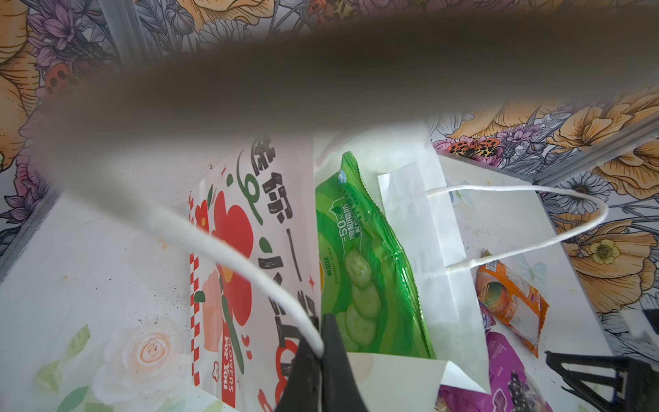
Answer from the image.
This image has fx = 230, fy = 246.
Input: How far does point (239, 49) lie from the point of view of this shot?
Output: ~0.487 meters
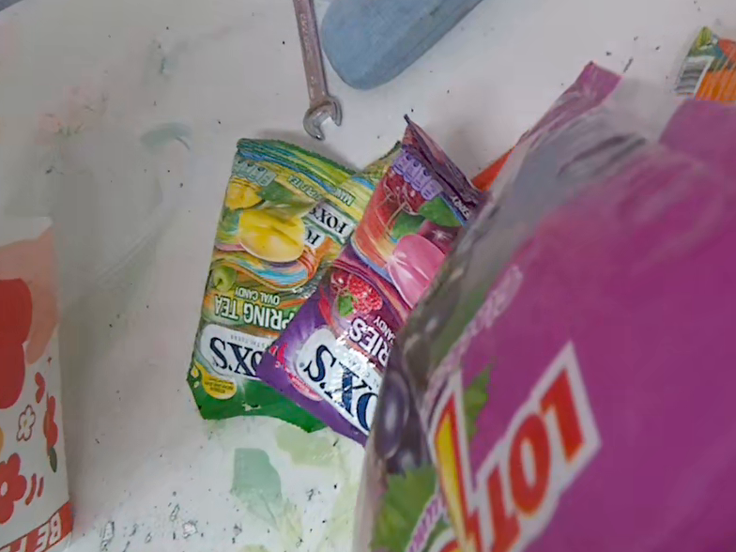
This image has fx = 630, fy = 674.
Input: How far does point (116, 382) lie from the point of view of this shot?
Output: ~0.496 meters
